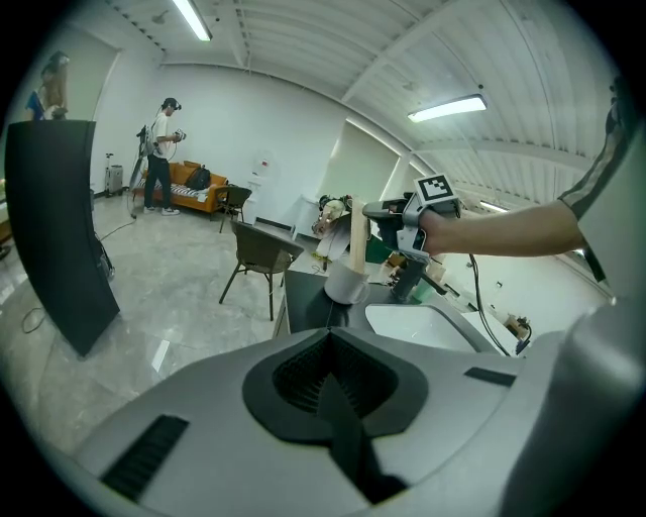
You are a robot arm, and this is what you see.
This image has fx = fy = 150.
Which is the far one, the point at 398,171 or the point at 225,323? The point at 398,171
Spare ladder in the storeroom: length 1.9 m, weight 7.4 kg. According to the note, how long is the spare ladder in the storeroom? 1.9 m
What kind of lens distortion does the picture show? Fisheye distortion
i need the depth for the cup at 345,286 0.32 meters
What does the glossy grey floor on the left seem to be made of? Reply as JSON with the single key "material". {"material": "stone or ceramic tile"}
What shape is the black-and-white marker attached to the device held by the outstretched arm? Square
